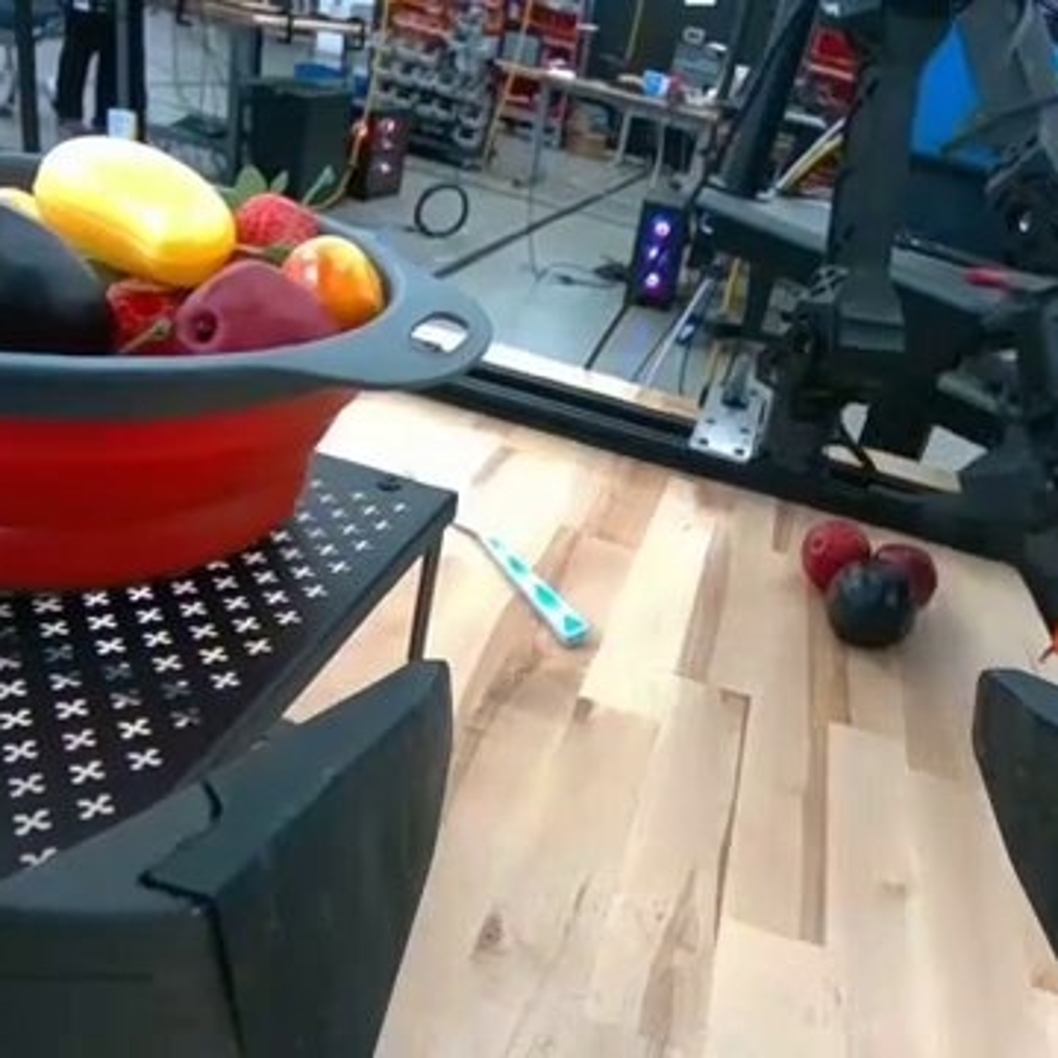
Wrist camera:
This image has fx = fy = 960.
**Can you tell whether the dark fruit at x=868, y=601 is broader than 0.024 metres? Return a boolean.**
true

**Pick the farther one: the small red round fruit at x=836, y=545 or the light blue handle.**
small red round fruit

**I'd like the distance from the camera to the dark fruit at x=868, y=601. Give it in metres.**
0.492

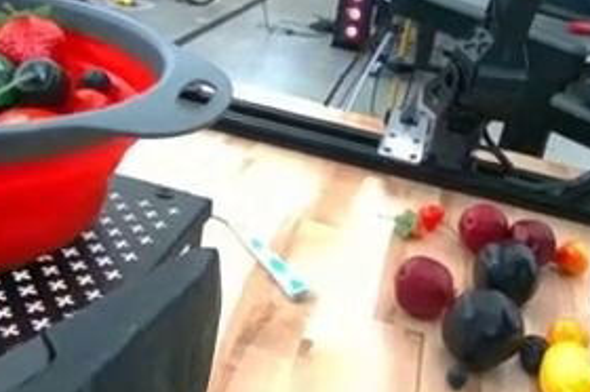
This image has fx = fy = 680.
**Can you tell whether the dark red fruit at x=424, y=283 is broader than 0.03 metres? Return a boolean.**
true

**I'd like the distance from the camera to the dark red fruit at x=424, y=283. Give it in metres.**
0.536

